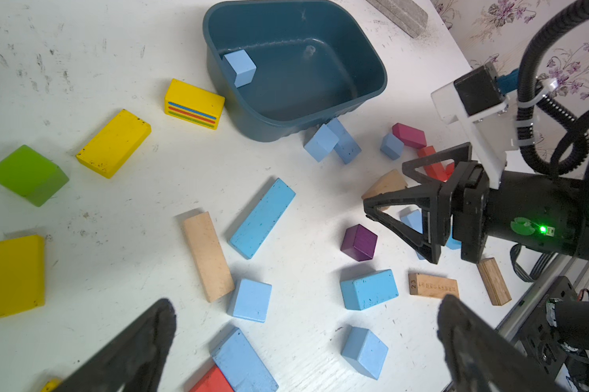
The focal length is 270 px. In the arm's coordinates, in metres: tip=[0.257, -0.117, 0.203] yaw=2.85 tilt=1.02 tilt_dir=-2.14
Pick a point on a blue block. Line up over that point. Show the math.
Blue block: pixel (253, 384)
Spot straight below the gripper: (230, 310)
Error right in the image ≈ 0.028 m
Error up in the image ≈ -0.052 m
Image right, in the arm's axes = (cos(yaw), sin(yaw)) = (cos(2.85), sin(2.85)) = (-0.958, 0.287)
Image up, in the arm's axes = (-sin(yaw), cos(yaw)) = (-0.287, -0.958)
Move = error right × image right + error up × image up = 0.028 × (-0.958, 0.287) + (-0.052) × (-0.287, -0.958) = (-0.012, 0.058) m
New position = tip + move = (0.257, -0.117) + (-0.012, 0.058) = (0.245, -0.059) m
Distance to move = √((-0.012)² + 0.058²) = 0.059 m
Lined up before moving (within 0.02 m)? 0.059 ≥ 0.02, so no
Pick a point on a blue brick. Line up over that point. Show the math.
Blue brick: pixel (253, 231)
Spot straight below the gripper: (230, 310)
Error right in the image ≈ 0.016 m
Error up in the image ≈ 0.068 m
Image right, in the arm's axes = (cos(yaw), sin(yaw)) = (cos(2.85), sin(2.85)) = (-0.958, 0.287)
Image up, in the arm's axes = (-sin(yaw), cos(yaw)) = (-0.287, -0.958)
Move = error right × image right + error up × image up = 0.016 × (-0.958, 0.287) + 0.068 × (-0.287, -0.958) = (-0.035, -0.061) m
New position = tip + move = (0.257, -0.117) + (-0.035, -0.061) = (0.222, -0.178) m
Distance to move = √((-0.035)² + (-0.061)²) = 0.070 m
Lined up before moving (within 0.02 m)? 0.070 ≥ 0.02, so no
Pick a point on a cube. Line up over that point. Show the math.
Cube: pixel (26, 173)
Spot straight below the gripper: (230, 310)
Error right in the image ≈ -0.168 m
Error up in the image ≈ 0.089 m
Image right, in the arm's axes = (cos(yaw), sin(yaw)) = (cos(2.85), sin(2.85)) = (-0.958, 0.287)
Image up, in the arm's axes = (-sin(yaw), cos(yaw)) = (-0.287, -0.958)
Move = error right × image right + error up × image up = -0.168 × (-0.958, 0.287) + 0.089 × (-0.287, -0.958) = (0.135, -0.133) m
New position = tip + move = (0.257, -0.117) + (0.135, -0.133) = (0.392, -0.250) m
Distance to move = √(0.135² + (-0.133)²) = 0.190 m
Lined up before moving (within 0.02 m)? 0.190 ≥ 0.02, so no
